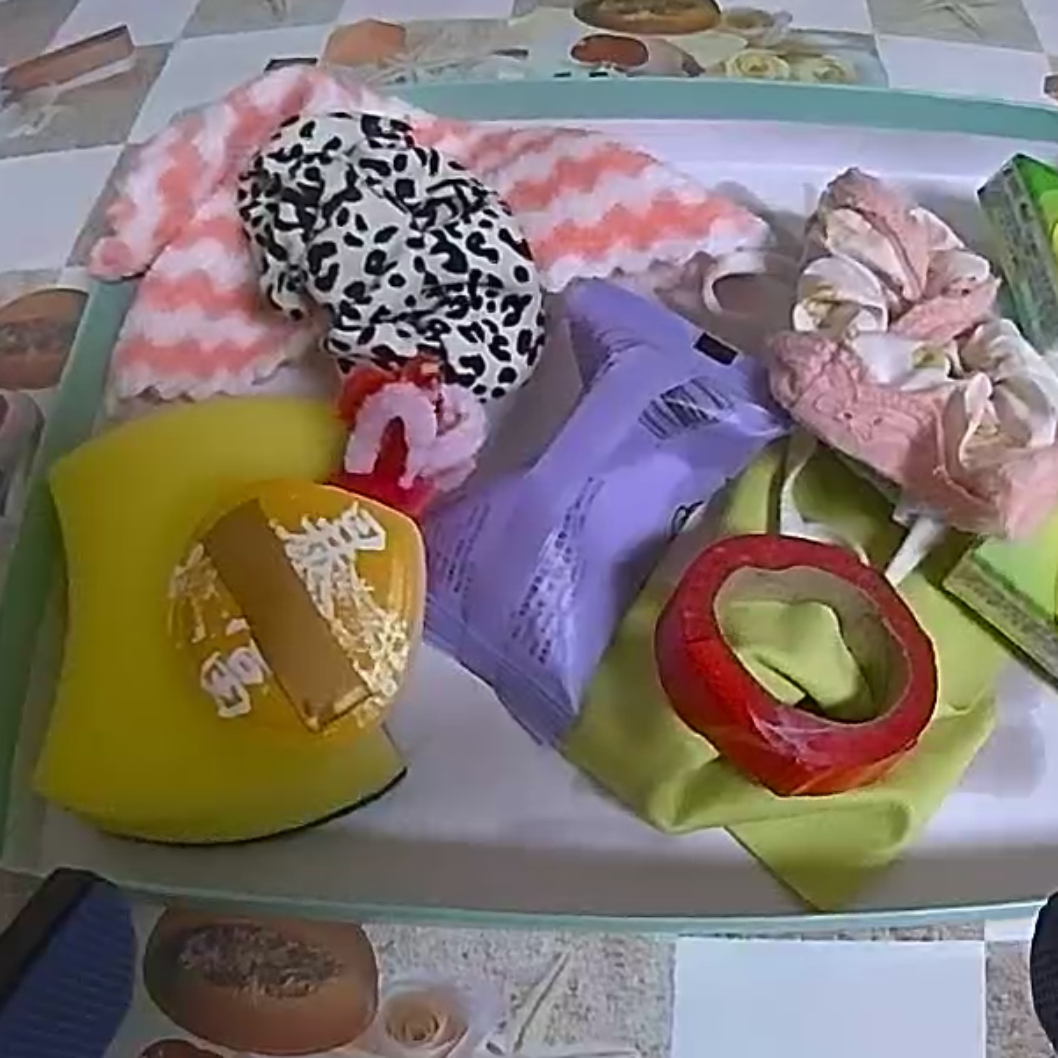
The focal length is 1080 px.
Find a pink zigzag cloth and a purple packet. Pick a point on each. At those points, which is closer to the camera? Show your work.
Pink zigzag cloth: at (204, 220), depth: about 26.9 cm
Purple packet: at (587, 515), depth: about 22.4 cm
Comparison: 22.4 < 26.9
Closer to the camera: purple packet
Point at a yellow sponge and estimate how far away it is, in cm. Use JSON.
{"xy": [150, 624], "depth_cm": 21.2}
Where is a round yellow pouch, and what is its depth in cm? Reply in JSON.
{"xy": [297, 617], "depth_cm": 18.9}
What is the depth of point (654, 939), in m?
0.213
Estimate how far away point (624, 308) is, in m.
0.241
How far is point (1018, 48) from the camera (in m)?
0.347
